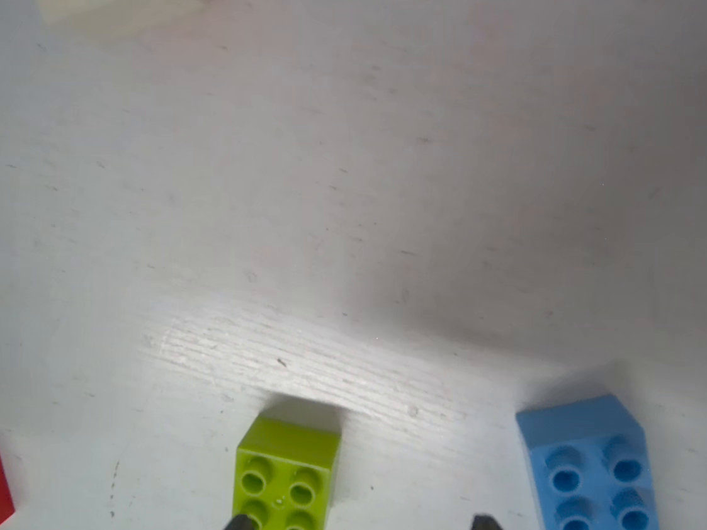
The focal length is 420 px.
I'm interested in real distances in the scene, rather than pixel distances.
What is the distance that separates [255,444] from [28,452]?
107 millimetres

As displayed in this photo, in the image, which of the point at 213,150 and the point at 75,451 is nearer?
the point at 213,150

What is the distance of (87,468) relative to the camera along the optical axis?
0.17m

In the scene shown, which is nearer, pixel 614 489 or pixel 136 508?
pixel 614 489

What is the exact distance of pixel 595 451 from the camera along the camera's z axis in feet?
0.39

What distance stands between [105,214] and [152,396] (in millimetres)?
63

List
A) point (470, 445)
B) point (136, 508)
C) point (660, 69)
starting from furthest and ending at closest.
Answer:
point (136, 508), point (470, 445), point (660, 69)

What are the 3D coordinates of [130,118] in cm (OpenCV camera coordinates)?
(-6.9, -4.2, 13.4)

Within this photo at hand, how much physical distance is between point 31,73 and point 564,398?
0.637 ft

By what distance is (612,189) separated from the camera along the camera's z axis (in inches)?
4.86

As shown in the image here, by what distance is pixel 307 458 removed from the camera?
13.3 cm

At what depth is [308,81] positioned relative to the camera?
12.7cm

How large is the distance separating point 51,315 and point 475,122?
0.514 ft

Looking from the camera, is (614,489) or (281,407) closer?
(614,489)

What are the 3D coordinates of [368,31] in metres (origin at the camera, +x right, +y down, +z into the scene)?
(0.004, -0.060, 0.123)

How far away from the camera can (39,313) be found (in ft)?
0.50

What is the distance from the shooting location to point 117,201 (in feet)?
0.46

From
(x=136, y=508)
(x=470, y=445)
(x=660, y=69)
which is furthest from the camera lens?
(x=136, y=508)

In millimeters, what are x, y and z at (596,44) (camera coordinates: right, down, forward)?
(64, -54, 118)

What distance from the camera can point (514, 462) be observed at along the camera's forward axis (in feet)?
0.47

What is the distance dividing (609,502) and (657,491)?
0.106 ft

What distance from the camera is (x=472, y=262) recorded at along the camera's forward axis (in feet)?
0.43

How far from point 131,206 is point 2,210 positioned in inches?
1.87
